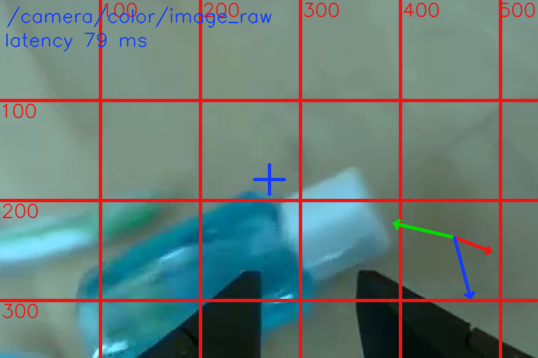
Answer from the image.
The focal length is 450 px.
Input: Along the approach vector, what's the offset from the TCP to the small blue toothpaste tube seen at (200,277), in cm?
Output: 0.9 centimeters
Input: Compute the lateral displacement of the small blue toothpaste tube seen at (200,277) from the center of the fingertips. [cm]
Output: Left by 2.8 centimeters
